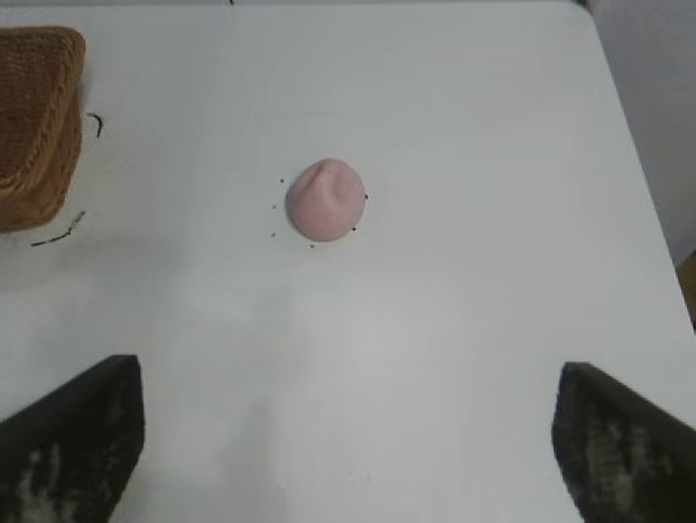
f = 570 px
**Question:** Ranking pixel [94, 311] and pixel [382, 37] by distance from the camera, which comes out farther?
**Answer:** Pixel [382, 37].

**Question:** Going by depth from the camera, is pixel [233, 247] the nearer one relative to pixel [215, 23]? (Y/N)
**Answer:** Y.

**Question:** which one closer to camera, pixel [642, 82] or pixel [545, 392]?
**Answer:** Pixel [545, 392].

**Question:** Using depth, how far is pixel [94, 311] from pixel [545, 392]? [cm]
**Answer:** 32.6cm.

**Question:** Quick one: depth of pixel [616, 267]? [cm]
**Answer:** 44.0cm.

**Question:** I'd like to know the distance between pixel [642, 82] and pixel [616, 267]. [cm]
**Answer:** 32.4cm.

